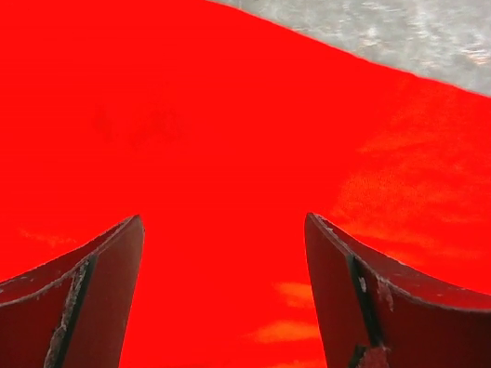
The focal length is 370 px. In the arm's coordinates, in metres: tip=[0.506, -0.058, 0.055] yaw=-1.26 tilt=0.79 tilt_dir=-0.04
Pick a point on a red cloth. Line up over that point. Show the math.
Red cloth: pixel (100, 96)
Where the gripper would land: (197, 203)
Offset right in the picture ≈ -0.044 m
Offset up in the picture ≈ 0.053 m
Picture right, in the arm's axes = (cos(yaw), sin(yaw)) = (cos(-1.26), sin(-1.26)) = (0.306, -0.952)
Picture up, in the arm's axes = (-sin(yaw), cos(yaw)) = (0.952, 0.306)
Move = offset right · picture right + offset up · picture up = -0.044 · (0.306, -0.952) + 0.053 · (0.952, 0.306) = (0.037, 0.058) m
Target = tip + move = (0.506, -0.058) + (0.037, 0.058) = (0.543, 0.000) m
Length of the move = √(0.037² + 0.058²) = 0.069 m
Lined up to begin with (within 0.02 m)? 0.069 ≥ 0.02, so no
